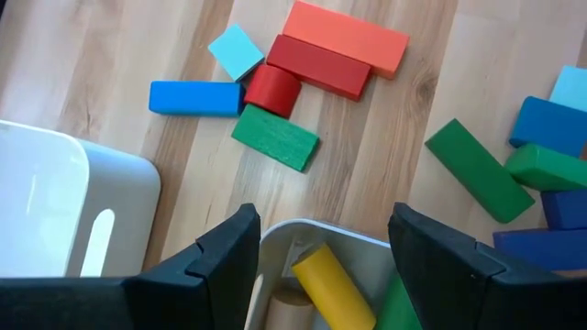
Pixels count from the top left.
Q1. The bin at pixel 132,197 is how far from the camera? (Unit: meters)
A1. 0.206m

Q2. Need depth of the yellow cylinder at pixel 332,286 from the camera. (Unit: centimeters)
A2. 18.9cm

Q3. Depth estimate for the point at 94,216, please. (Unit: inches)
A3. 6.8in

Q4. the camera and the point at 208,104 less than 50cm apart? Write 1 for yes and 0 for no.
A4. 1

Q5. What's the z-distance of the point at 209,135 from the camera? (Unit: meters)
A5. 0.241m

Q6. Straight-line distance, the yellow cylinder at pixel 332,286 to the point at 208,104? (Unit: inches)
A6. 6.3in

